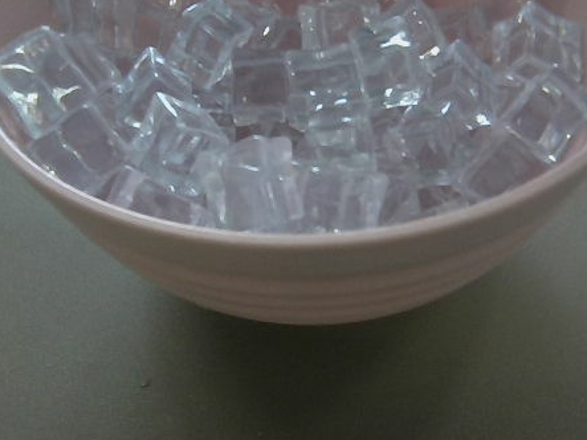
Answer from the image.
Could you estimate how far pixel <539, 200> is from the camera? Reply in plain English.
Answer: Its depth is about 13.0 cm.
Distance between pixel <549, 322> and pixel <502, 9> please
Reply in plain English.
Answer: I'd say 11.7 cm.
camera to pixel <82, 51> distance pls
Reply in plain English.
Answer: The camera is 19.6 cm from pixel <82, 51>.
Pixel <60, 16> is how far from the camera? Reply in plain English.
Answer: Depth: 21.3 cm.
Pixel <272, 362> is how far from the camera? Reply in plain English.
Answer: 21.3 cm or so.
